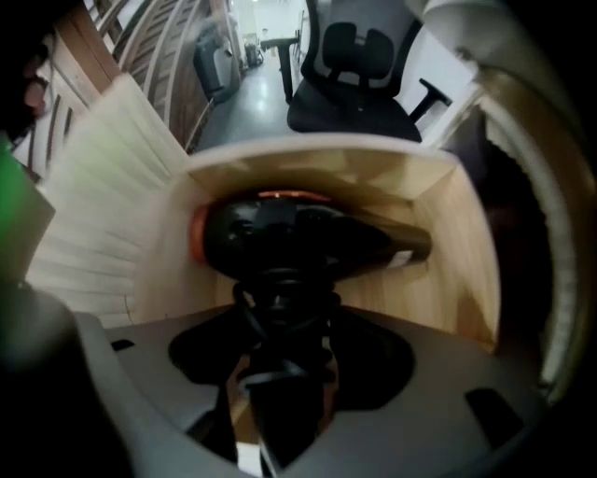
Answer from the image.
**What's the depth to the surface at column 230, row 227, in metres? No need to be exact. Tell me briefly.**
The surface at column 230, row 227 lies at roughly 0.10 m from the camera.

